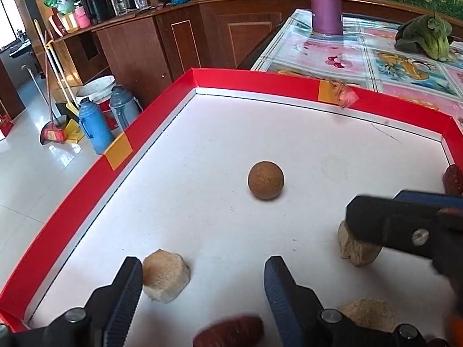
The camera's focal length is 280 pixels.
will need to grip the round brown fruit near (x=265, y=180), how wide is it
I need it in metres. ~0.021 metres
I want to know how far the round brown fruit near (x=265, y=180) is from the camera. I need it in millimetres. ~151 millimetres
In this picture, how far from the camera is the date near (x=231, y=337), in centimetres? ~10.7 centimetres
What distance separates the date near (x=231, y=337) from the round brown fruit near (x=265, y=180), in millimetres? ~86 millimetres
